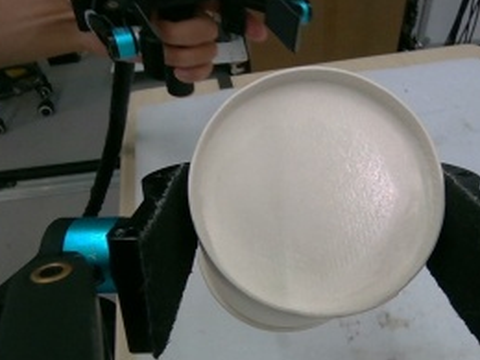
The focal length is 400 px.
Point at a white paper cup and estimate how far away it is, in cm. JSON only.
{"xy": [316, 178], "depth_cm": 9.6}
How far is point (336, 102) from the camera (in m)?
0.099
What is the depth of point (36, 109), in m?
1.953
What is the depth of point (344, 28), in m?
1.907
